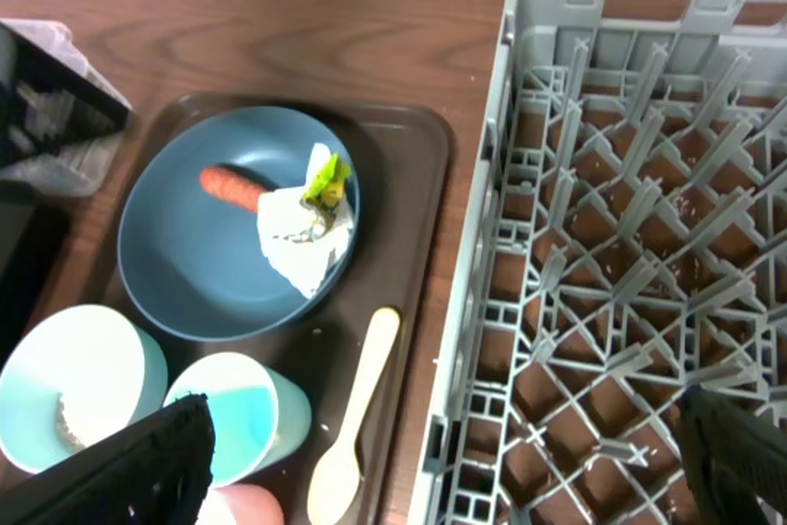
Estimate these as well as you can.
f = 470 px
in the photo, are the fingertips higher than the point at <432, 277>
No.
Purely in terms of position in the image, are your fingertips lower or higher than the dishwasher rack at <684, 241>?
Lower.
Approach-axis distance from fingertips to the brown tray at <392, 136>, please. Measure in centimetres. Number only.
37.2
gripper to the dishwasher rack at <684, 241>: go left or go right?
right
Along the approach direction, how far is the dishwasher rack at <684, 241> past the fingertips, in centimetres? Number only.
26.7
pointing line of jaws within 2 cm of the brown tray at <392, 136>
No.
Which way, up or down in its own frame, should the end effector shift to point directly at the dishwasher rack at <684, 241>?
down
